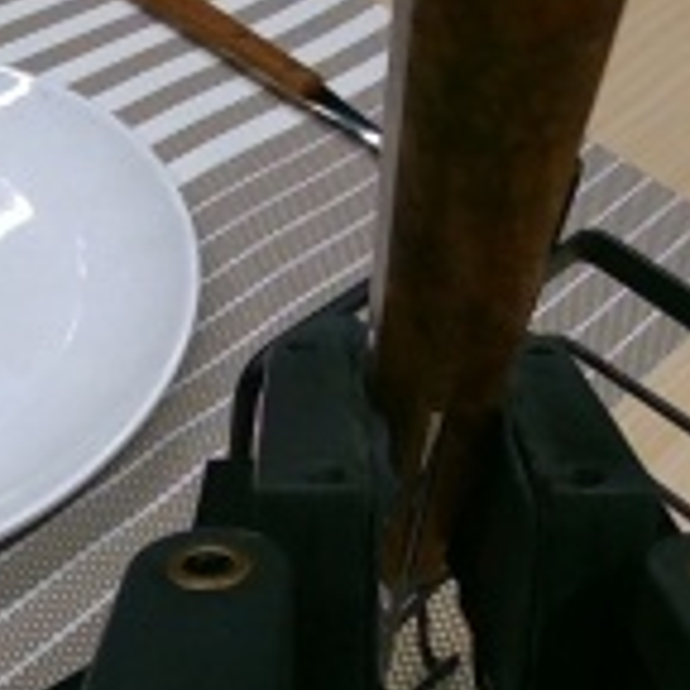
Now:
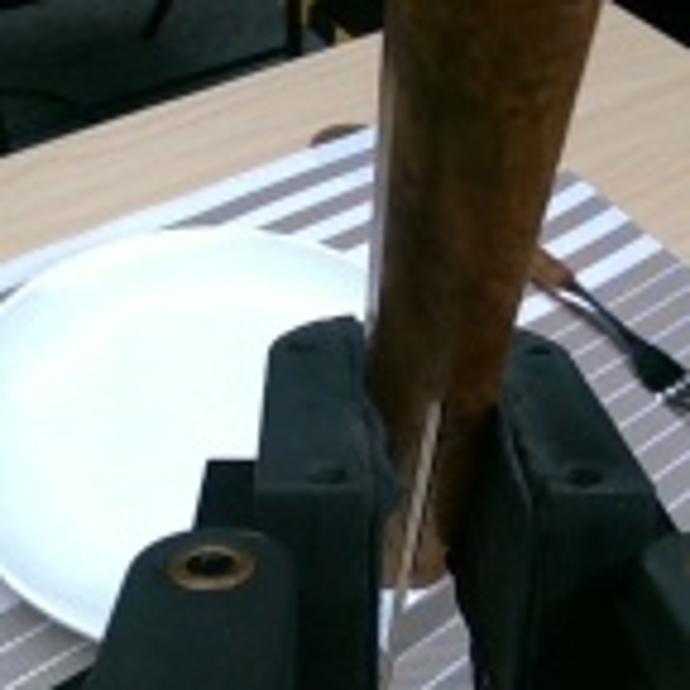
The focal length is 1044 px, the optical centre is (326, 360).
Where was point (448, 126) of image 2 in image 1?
on the gripper
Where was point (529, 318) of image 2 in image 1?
[270, 134]
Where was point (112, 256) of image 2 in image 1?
out of view
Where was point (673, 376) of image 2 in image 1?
hidden
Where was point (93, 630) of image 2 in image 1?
out of view
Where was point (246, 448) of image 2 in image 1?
out of view
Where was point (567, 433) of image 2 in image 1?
on the gripper
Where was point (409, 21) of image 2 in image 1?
on the gripper
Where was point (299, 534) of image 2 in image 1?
on the gripper
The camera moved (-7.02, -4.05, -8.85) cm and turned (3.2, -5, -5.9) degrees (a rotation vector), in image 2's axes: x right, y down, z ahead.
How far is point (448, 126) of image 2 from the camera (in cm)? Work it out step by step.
Match in image 1: it moves with the camera, so can't triangulate
Estimated depth ≈ 6.5 cm
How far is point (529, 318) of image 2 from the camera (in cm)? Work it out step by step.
Match in image 1: (270, 134)
Lens distortion: small
Without the rotation = (270, 134) rotated by (-3.2, 5, 5.9) degrees = (381, 194)
Parallax in x = 381 − 529 = -148 px
Pixels from centre = 381 − 326 = 55 px
Depth = (focal length × move right − pixels from centre × move ahead) / parallax = (1044 × (-7.02) − 55 × (-8.85)) / (-148) = (-7328.88 − (-486.75)) / (-148) = -6842.13 / (-148) = 46.2 cm
